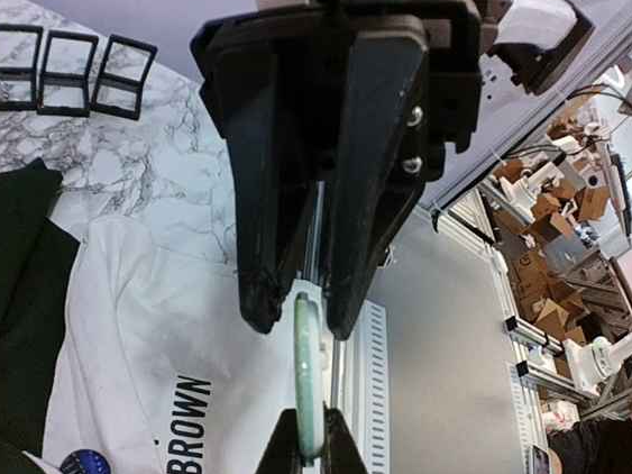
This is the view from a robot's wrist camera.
Please compare the point at (201, 289) and the point at (521, 221) and say which is nearer to the camera.
=> the point at (201, 289)
I want to know how far the point at (201, 289) is from the point at (430, 218).
=> about 22.7 inches
Can you tell how far the point at (190, 109) is from the camera?
=> about 20.7 inches
Is the point at (461, 299) in excess of 50 inches from the lens? Write 1 for yes and 0 for no.
=> 0
i need the depth for the point at (256, 249)
=> about 3.6 inches
Estimate depth: the point at (430, 218).
=> about 31.7 inches
Camera distance of the point at (598, 377)?
=> about 29.1 inches
Distance between the point at (190, 109) and the point at (598, 377) please
=> about 42.2 inches
